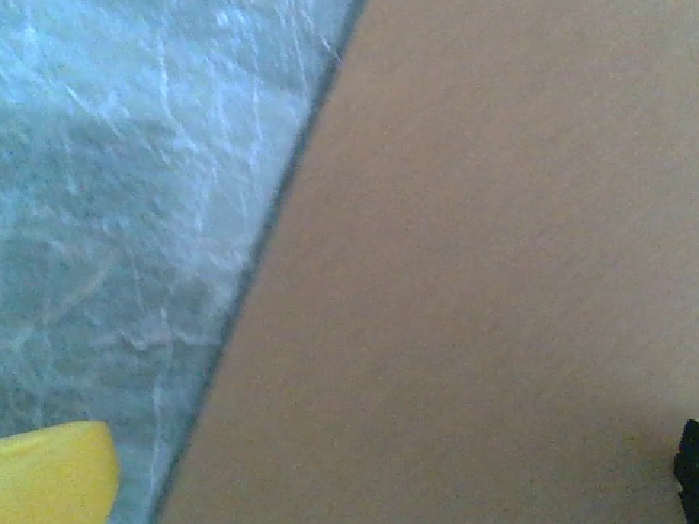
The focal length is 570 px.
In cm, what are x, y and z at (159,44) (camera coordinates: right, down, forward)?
(-3.6, -4.1, 10.8)

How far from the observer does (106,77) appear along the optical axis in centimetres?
10.6

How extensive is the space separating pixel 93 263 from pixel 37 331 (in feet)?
0.051

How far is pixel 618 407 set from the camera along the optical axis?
11.3 centimetres

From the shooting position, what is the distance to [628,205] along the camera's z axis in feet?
0.370

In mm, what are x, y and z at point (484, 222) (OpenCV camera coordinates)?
(27, -8, 113)

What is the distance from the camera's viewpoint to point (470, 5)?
11.4 cm

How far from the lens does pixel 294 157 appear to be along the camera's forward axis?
121mm

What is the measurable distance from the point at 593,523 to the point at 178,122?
0.115 metres

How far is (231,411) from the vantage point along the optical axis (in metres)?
0.116

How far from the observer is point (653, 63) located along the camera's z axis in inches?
4.38

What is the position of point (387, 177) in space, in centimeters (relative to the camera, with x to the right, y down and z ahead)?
(0.8, -1.7, 11.5)

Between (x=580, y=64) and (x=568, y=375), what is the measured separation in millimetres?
64

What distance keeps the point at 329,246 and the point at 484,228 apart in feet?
0.103

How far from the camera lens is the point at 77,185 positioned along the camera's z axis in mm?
107

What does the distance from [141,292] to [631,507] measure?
107 millimetres

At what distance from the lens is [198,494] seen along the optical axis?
0.376 feet

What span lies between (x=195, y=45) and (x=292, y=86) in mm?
21
